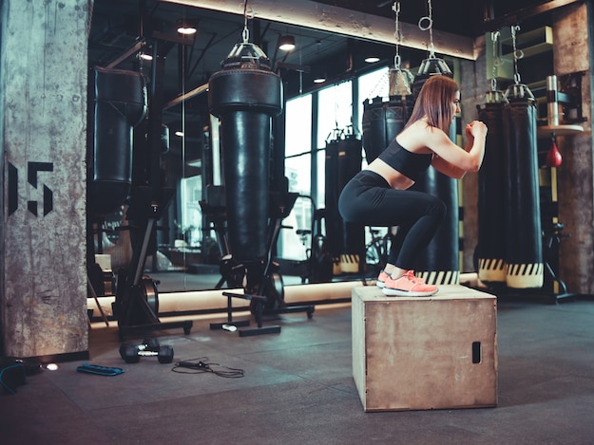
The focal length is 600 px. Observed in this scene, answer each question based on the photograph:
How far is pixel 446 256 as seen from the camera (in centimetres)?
503

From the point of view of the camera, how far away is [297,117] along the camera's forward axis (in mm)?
7207

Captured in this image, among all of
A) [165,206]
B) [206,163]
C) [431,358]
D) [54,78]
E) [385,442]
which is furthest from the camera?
[206,163]

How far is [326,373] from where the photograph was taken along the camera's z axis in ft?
11.7

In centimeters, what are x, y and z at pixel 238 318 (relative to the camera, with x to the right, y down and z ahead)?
(-59, 96, 596)

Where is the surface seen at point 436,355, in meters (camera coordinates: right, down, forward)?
(0.66, 0.62, 2.81)

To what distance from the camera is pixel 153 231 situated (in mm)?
5099

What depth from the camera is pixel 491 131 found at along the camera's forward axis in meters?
6.15

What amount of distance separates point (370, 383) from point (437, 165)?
1.26m

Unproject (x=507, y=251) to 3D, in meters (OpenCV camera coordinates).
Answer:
(2.10, 0.29, 5.97)

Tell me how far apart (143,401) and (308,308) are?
305 cm

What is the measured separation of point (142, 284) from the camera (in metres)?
5.04

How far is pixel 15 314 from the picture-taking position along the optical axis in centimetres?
384

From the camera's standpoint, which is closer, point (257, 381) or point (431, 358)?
point (431, 358)

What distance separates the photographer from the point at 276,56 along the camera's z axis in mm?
6672

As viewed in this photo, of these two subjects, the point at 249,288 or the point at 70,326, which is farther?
the point at 249,288

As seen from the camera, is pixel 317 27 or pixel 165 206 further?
pixel 317 27

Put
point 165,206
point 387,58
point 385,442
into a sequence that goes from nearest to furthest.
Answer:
1. point 385,442
2. point 165,206
3. point 387,58

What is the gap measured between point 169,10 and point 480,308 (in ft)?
15.5

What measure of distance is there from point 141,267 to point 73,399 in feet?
6.41

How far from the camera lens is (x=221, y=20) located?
251 inches

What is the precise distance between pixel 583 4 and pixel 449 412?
6153mm

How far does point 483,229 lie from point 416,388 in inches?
152
